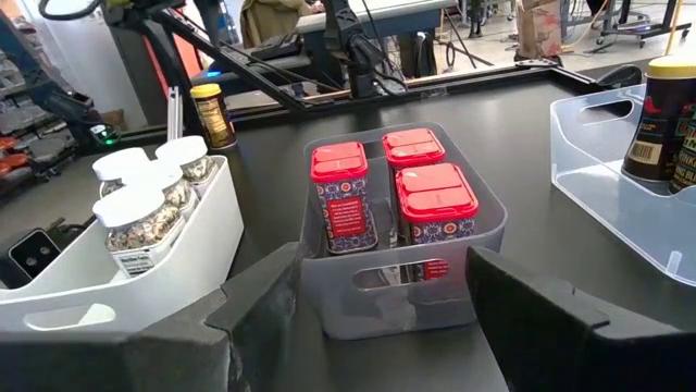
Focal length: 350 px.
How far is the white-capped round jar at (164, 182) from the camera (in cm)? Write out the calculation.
Real size: about 5.6 cm
Opposite edges: (140, 169), (197, 200)
Apparent size = sqrt((197 - 140)^2 + (200 - 169)^2) = 65 px
Distance from the camera = focal length * real size / apparent size = 350 * 5.6 / 65 = 30.2 cm
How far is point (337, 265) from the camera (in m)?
0.209
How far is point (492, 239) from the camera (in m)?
0.201
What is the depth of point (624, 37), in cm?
362.5
